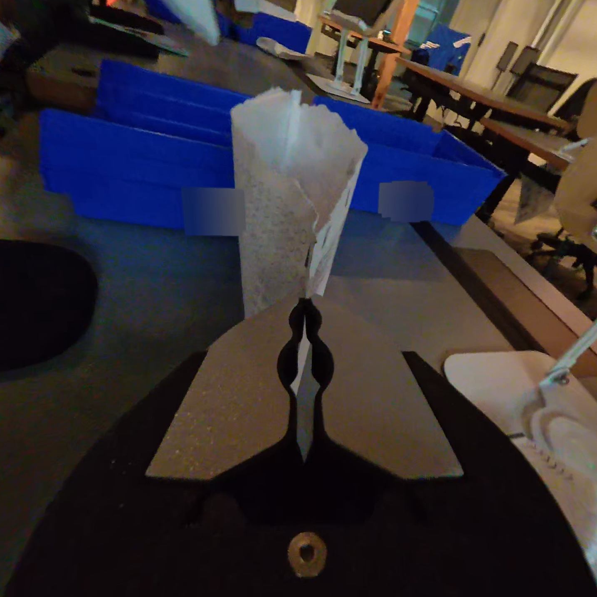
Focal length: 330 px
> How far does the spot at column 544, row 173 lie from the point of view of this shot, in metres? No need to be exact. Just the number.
1.73
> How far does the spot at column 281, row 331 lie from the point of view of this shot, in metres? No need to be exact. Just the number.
0.10
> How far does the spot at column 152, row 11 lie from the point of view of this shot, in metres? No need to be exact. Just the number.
1.16
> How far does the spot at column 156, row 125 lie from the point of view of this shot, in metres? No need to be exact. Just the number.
0.48
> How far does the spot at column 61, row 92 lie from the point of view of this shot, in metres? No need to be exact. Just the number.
0.52
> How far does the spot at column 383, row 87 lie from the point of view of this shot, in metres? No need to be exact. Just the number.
4.99
